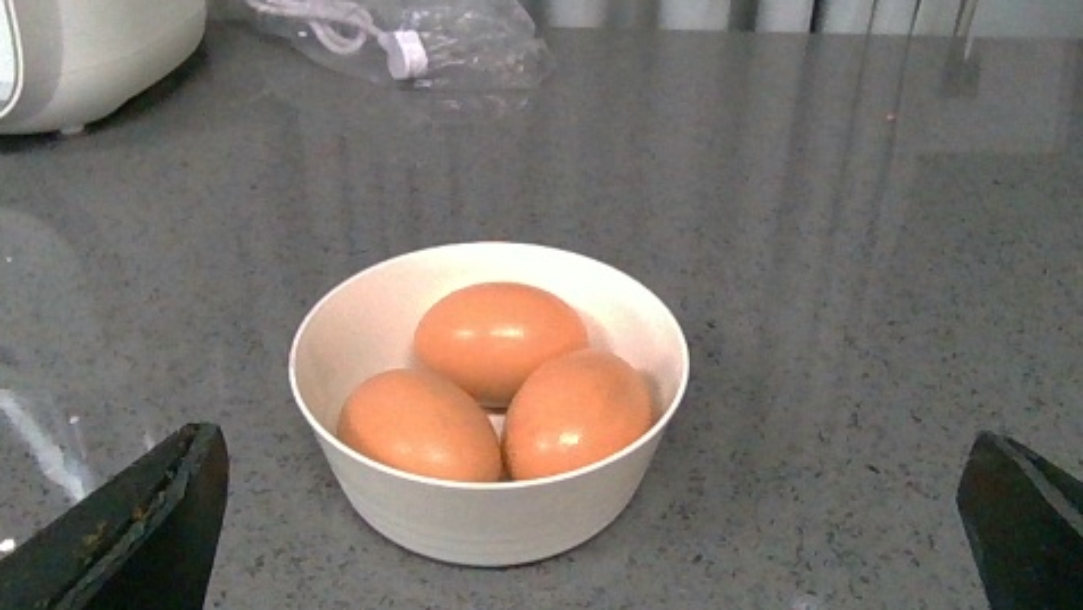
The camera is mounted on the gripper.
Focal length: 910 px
[INFO] the white bowl at (x=356, y=335)_width (cm): 11
